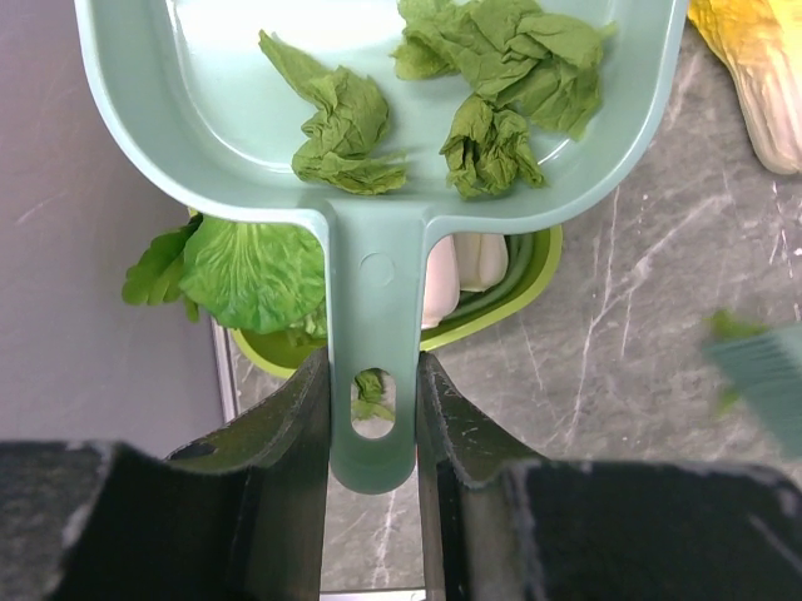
Suppose the frame were flipped horizontally; would the pale teal dustpan then be rightward of the thin teal handle?
=> Yes.
If the thin teal handle were turned to face away from the pale teal dustpan, which way would it face in the image, right or left?
=> Right.
